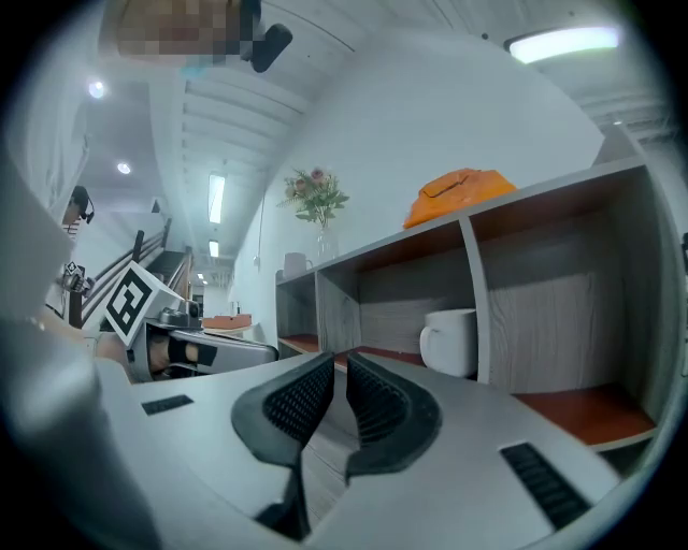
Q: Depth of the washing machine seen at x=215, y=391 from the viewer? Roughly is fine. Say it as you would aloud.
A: can't see any washing machine
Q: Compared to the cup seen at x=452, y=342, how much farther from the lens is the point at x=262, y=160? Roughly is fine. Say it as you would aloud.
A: sixty-two inches
